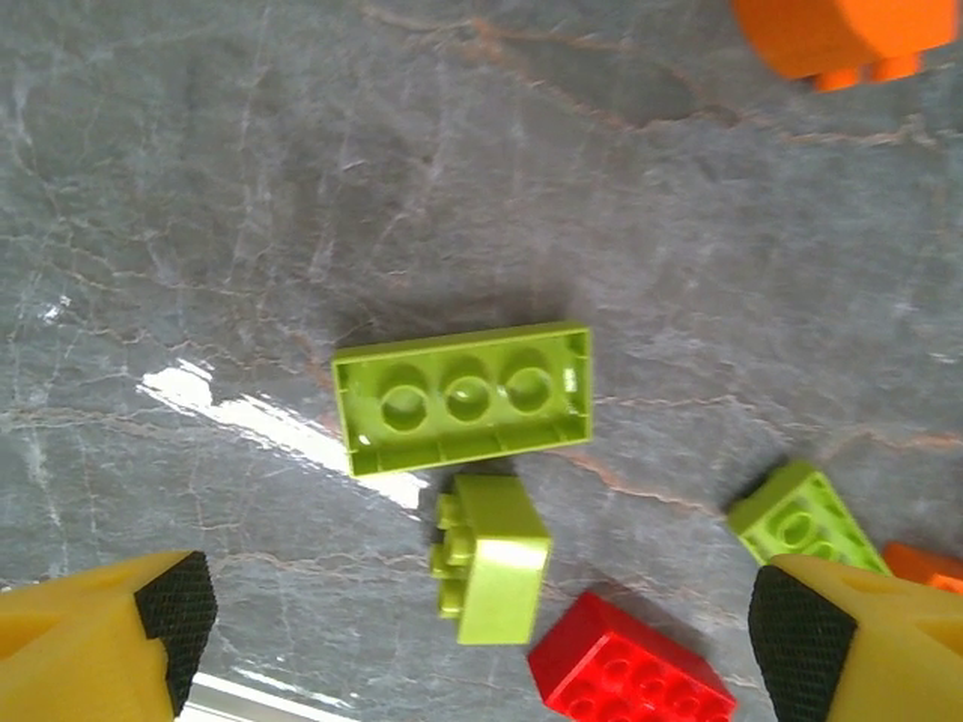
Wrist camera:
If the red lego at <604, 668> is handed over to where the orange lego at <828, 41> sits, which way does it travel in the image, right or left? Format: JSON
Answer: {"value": "right"}
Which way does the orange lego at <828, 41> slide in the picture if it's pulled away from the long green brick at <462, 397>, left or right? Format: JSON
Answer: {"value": "right"}
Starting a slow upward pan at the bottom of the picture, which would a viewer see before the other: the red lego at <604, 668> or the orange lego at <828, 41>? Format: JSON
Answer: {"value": "the red lego"}
